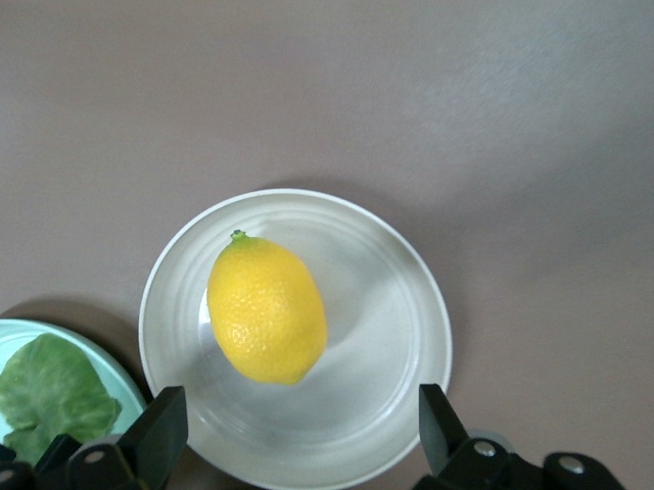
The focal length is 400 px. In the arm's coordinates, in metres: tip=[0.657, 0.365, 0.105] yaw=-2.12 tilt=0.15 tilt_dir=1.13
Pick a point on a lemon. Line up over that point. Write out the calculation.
Lemon: pixel (268, 308)
Where the gripper would land: (326, 335)
Offset right in the picture ≈ -0.027 m
Offset up in the picture ≈ 0.022 m
Picture right, in the arm's axes = (cos(yaw), sin(yaw)) = (cos(-2.12), sin(-2.12)) = (-0.522, -0.853)
Picture up, in the arm's axes = (-sin(yaw), cos(yaw)) = (0.853, -0.522)
Move = offset right × picture right + offset up × picture up = -0.027 × (-0.522, -0.853) + 0.022 × (0.853, -0.522) = (0.033, 0.012) m
Goal = tip + move = (0.657, 0.365) + (0.033, 0.012) = (0.690, 0.377) m
Distance to move = √(0.033² + 0.012²) = 0.035 m
Already lined up (within 0.02 m)? 0.035 ≥ 0.02, so no
